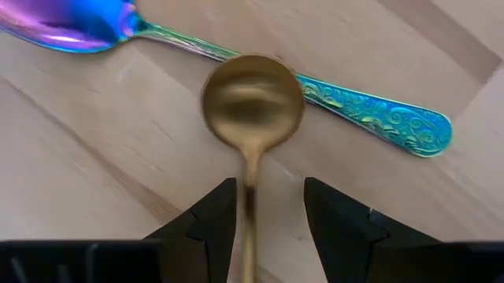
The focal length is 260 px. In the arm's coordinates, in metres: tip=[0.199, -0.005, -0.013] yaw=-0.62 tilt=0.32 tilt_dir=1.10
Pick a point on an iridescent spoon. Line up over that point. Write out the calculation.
Iridescent spoon: pixel (370, 118)
Spot straight below the gripper: (274, 186)
Error right in the image ~ 0.039 m
Error up in the image ~ 0.029 m
Image right, in the arm's axes = (cos(yaw), sin(yaw)) = (cos(-0.62), sin(-0.62)) = (0.814, -0.581)
Image up, in the arm's axes = (-sin(yaw), cos(yaw)) = (0.581, 0.814)
Move = error right * image right + error up * image up = 0.039 * (0.814, -0.581) + 0.029 * (0.581, 0.814) = (0.049, 0.001) m
Target = tip + move = (0.199, -0.005) + (0.049, 0.001) = (0.248, -0.004) m
Length of the move = sqrt(0.049**2 + 0.001**2) = 0.049 m
Lined up already (within 0.02 m)? 0.049 >= 0.02, so no
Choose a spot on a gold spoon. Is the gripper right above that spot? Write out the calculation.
Gold spoon: pixel (252, 99)
Spot straight below the gripper: (274, 186)
Error right in the image ~ -0.010 m
Error up in the image ~ 0.036 m
Image right, in the arm's axes = (cos(yaw), sin(yaw)) = (cos(-0.62), sin(-0.62)) = (0.814, -0.581)
Image up, in the arm's axes = (-sin(yaw), cos(yaw)) = (0.581, 0.814)
Move = error right * image right + error up * image up = -0.010 * (0.814, -0.581) + 0.036 * (0.581, 0.814) = (0.013, 0.035) m
Target = tip + move = (0.199, -0.005) + (0.013, 0.035) = (0.212, 0.030) m
Length of the move = sqrt(0.013**2 + 0.035**2) = 0.037 m
Lined up (within 0.02 m)? 0.037 >= 0.02, so no
